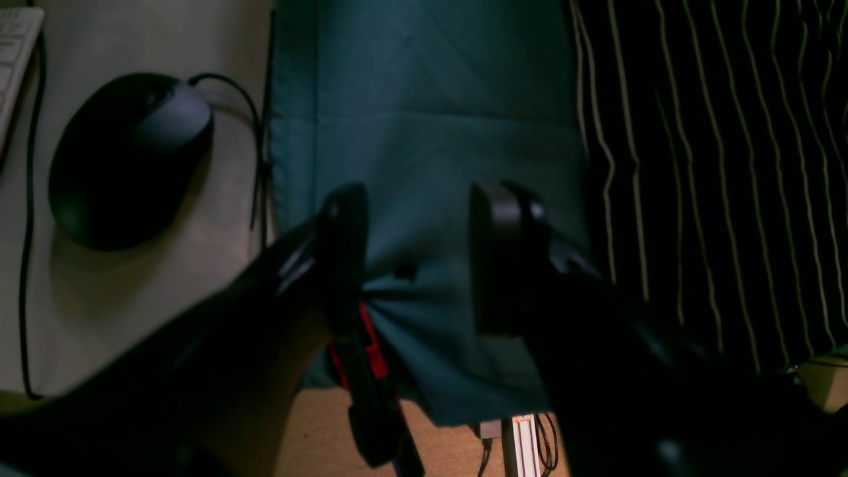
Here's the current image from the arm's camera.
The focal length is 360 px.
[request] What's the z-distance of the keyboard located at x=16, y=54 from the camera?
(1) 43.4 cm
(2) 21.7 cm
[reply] 2
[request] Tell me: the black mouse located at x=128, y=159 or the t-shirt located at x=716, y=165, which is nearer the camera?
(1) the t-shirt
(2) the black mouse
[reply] 2
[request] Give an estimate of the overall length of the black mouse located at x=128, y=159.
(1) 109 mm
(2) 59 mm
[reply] 1
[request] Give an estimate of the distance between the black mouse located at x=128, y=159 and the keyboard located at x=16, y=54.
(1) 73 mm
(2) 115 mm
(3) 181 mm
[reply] 2
